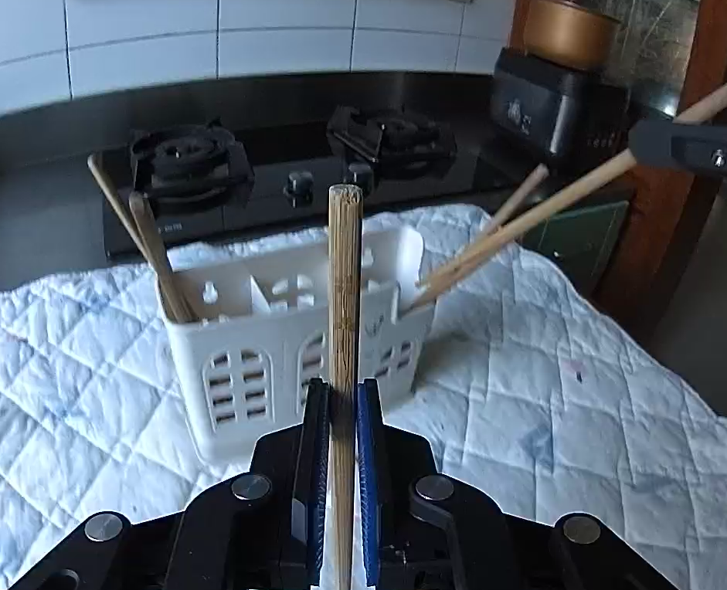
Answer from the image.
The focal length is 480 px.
distance camera the upright bamboo chopstick at (x=344, y=299)
Approx. 11.3 centimeters

Depth of the quilted white cloth at (x=610, y=438) from the viewer?
Approx. 38.6 centimeters

Is it the surface at (x=715, y=452) or the white slotted utensil caddy at (x=297, y=345) that's closer to the camera?
The white slotted utensil caddy at (x=297, y=345)

What is the depth value of the surface at (x=45, y=98)?
Approx. 76.2 centimeters

I'm trying to tell which is farther from the camera, the surface at (x=28, y=87) or the surface at (x=15, y=323).
The surface at (x=28, y=87)

Camera-to-surface at (x=681, y=299) range?
Approx. 148.6 centimeters

what depth is the surface at (x=382, y=109) at
Approx. 102.5 centimeters

